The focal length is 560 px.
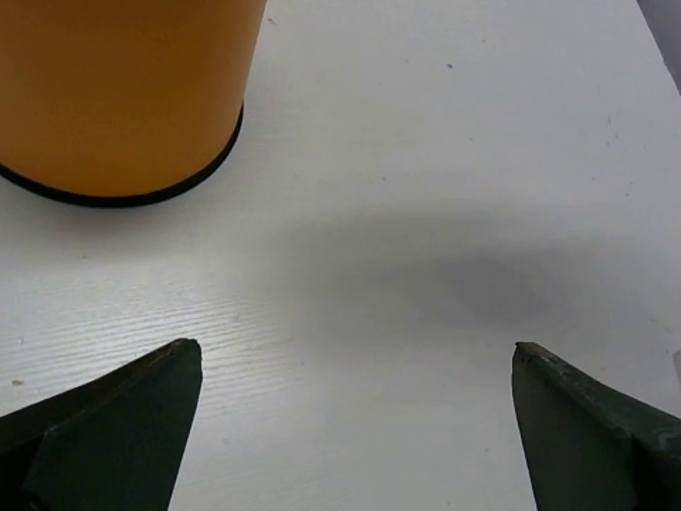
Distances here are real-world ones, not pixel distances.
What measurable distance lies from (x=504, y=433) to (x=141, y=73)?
1.345 ft

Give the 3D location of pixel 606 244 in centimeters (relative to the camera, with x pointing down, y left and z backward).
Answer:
(-1.2, -30.7, -62.5)

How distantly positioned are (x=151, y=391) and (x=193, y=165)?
1.205 feet

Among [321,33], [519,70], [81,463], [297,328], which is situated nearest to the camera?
[81,463]

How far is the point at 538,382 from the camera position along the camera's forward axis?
0.12 m

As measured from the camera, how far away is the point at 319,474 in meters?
0.43

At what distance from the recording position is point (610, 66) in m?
0.75

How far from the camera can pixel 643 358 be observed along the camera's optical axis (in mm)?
582

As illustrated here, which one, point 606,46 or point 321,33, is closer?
point 321,33

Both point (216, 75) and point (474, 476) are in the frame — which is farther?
point (474, 476)

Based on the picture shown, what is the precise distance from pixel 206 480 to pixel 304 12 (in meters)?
0.47

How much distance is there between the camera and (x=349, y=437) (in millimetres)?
448

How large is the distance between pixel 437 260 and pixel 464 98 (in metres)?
0.21

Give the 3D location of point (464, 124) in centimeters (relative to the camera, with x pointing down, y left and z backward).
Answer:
(-14.5, -13.8, -62.0)

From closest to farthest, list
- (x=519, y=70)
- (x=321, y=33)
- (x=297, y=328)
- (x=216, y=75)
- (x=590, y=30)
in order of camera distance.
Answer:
(x=216, y=75), (x=297, y=328), (x=321, y=33), (x=519, y=70), (x=590, y=30)

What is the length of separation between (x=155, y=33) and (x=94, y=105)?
0.231ft

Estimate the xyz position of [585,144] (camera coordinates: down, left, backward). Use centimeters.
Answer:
(-13.7, -30.1, -67.5)

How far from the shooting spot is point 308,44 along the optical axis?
589 millimetres

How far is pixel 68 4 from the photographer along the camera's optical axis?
0.28 meters

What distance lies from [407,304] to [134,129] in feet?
0.89

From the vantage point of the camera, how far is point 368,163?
0.56 metres

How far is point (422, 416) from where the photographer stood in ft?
1.56

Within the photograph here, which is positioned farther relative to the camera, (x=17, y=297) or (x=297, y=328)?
(x=297, y=328)
